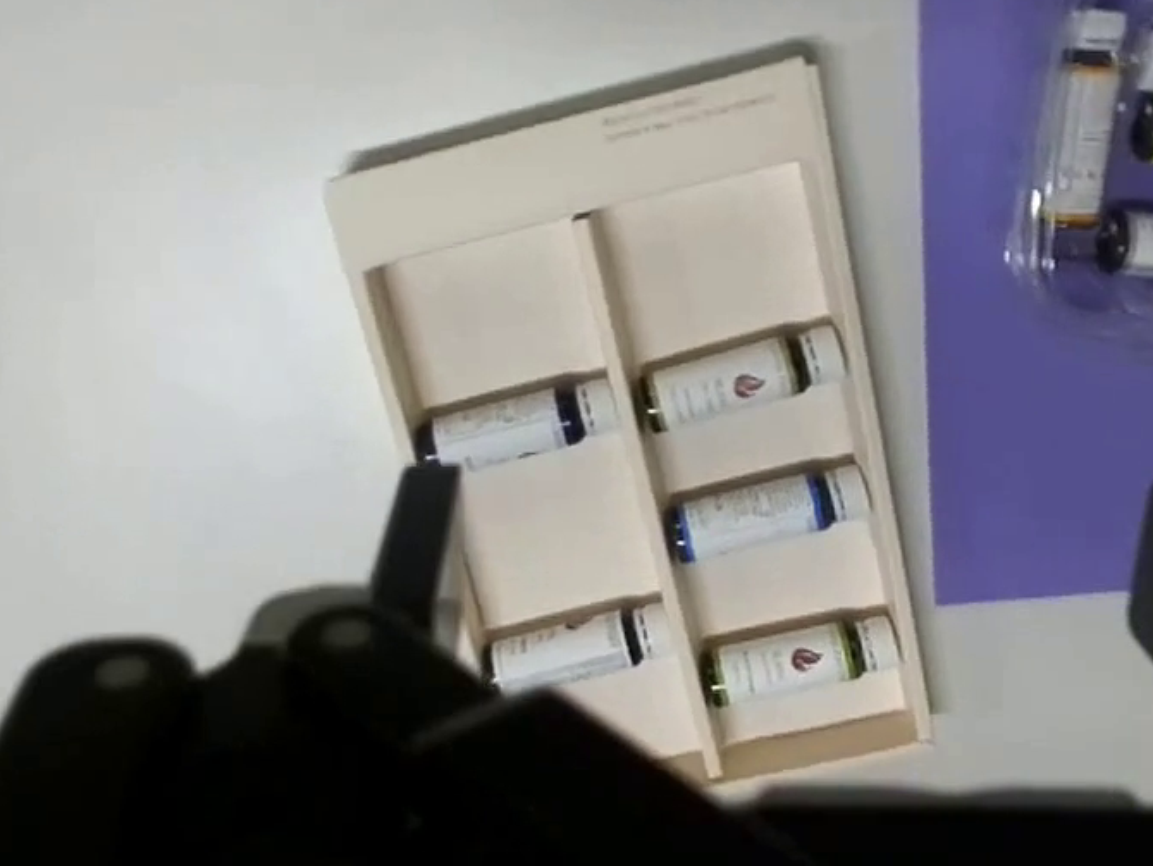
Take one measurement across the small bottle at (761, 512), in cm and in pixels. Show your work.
Physical size ≈ 8.0 cm
Opposite edges: (669, 535), (865, 488)
Size in the image = √((865 − 669)² + (535 − 488)²) = 202 px
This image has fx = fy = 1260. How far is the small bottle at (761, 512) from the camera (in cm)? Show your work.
Depth = focal length × physical size ÷ size in the image = 1260 × 8.0 ÷ 202 = 49.9 cm
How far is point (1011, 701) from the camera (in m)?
0.55
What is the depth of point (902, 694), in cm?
53.4
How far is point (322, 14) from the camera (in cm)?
47.9
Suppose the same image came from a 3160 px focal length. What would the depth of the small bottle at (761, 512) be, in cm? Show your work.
Depth = focal length × physical size ÷ size in the image = 3160 × 8.0 ÷ 202 = 125.1 cm
